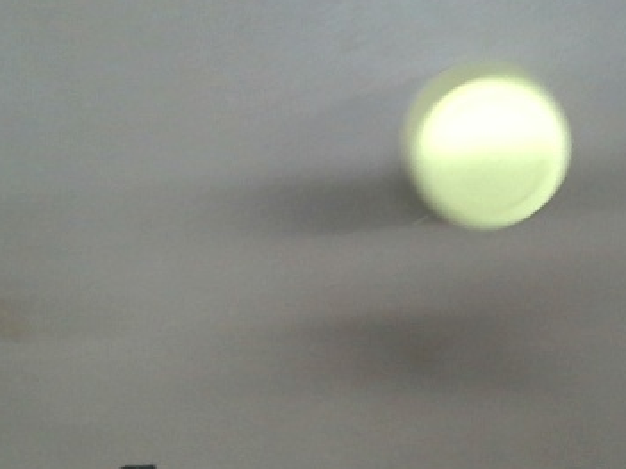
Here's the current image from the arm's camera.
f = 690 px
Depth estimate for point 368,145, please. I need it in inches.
About 13.5 inches.
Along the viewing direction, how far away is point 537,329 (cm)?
About 34.4 centimeters.
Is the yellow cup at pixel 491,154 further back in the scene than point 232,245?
Nope.
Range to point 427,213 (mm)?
About 343 millimeters.
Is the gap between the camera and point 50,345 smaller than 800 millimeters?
Yep.
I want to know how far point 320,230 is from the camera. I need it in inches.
About 14.0 inches.
